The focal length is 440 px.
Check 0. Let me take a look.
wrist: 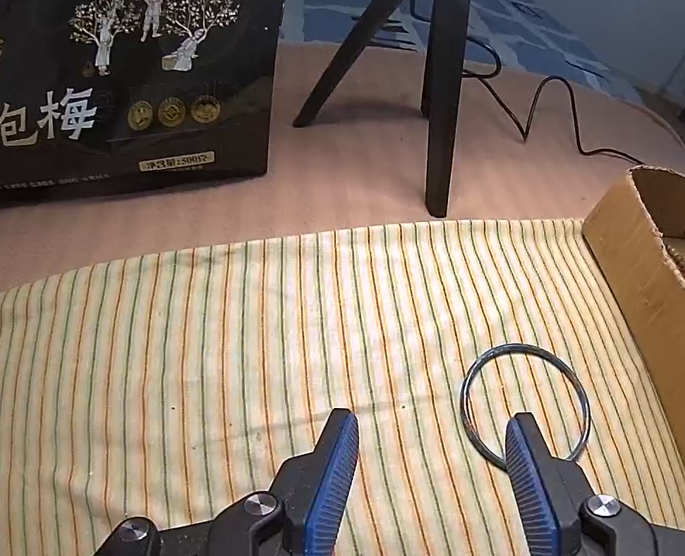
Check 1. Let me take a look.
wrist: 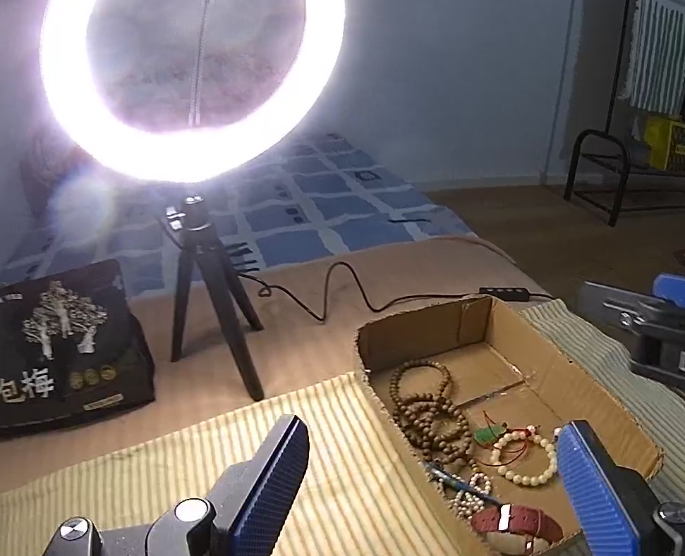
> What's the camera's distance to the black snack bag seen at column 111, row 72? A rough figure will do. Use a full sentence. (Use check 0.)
The scene depth at the black snack bag seen at column 111, row 72 is 20 centimetres.
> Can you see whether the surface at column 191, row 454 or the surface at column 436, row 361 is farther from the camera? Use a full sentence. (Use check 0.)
Of the surface at column 191, row 454 and the surface at column 436, row 361, the more distant from the viewpoint is the surface at column 436, row 361.
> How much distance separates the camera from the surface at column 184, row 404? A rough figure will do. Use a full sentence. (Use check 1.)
The surface at column 184, row 404 has a depth from the camera of 42 centimetres.
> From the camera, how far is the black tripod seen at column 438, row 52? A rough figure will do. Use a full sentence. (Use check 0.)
The range from the camera to the black tripod seen at column 438, row 52 is 22 centimetres.
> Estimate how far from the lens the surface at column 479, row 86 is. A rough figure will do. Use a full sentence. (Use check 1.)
From where the picture was taken, the surface at column 479, row 86 is about 174 centimetres away.
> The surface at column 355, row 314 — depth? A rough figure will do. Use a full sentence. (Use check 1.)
The image puts the surface at column 355, row 314 at a depth of 54 centimetres.
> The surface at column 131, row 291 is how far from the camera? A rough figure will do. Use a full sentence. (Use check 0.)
The z-distance from the camera to the surface at column 131, row 291 is 20 centimetres.
